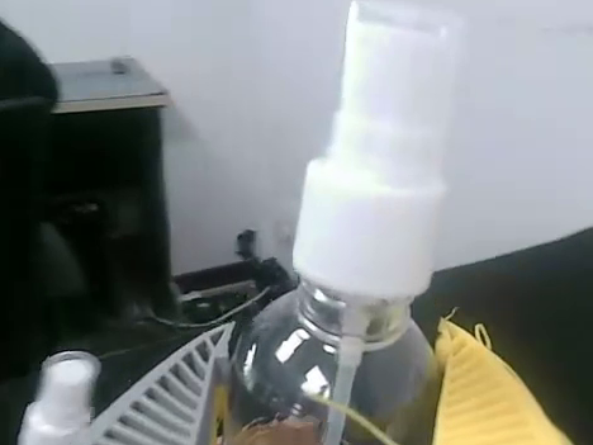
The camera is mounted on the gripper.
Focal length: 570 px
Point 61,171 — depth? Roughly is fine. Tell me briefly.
The camera sees point 61,171 at a depth of 62 inches.
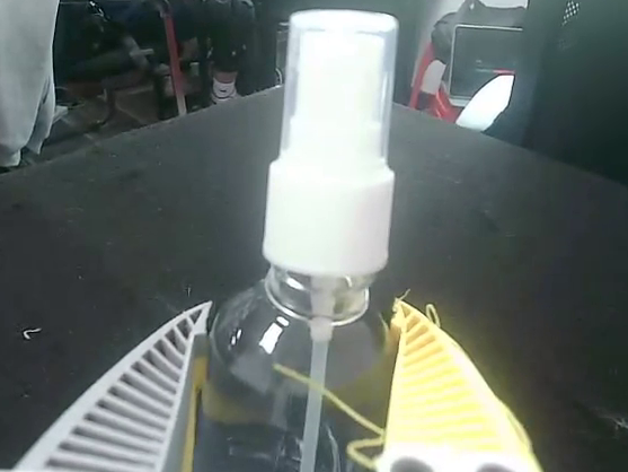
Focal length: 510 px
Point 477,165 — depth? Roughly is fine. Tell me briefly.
The camera sees point 477,165 at a depth of 16 inches.
